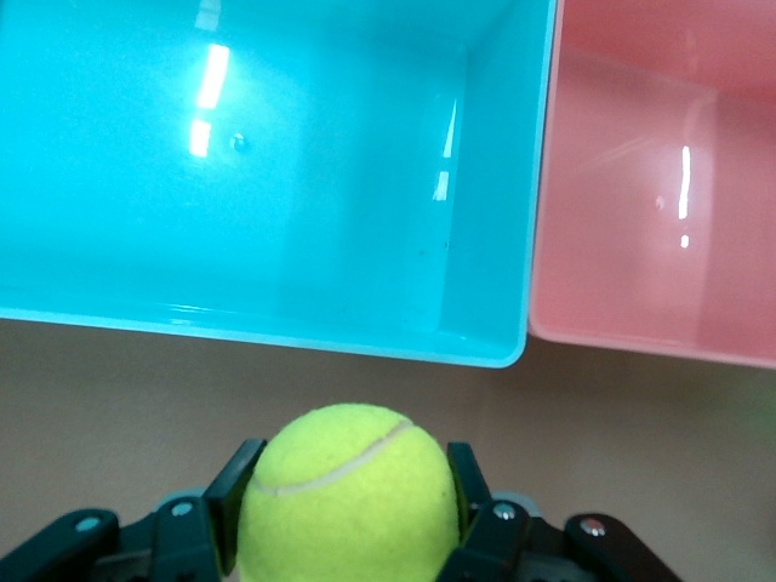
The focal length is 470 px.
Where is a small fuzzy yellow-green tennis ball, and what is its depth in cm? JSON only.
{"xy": [348, 502], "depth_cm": 11.5}
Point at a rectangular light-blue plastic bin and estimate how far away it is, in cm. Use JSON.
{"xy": [281, 172], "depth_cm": 30.3}
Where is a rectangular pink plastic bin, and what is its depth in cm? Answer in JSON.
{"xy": [656, 235], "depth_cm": 36.3}
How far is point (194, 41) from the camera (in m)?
0.297
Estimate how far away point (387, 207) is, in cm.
31.6
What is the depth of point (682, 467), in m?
0.353
